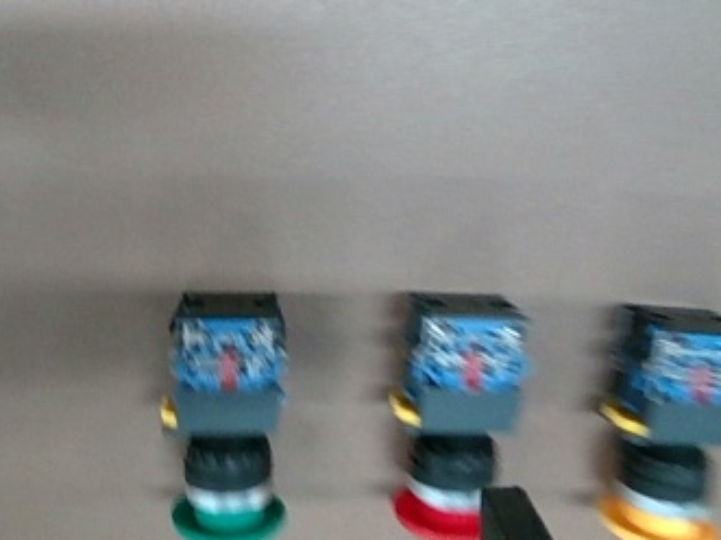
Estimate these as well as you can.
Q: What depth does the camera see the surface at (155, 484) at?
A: Approximately 11.7 inches
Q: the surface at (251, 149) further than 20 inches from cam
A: No
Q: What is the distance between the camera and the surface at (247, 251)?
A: Approximately 10.9 inches
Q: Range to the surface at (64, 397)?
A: Approximately 11.2 inches
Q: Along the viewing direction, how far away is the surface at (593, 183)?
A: Approximately 11.2 inches
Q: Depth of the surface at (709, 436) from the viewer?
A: Approximately 11.2 inches
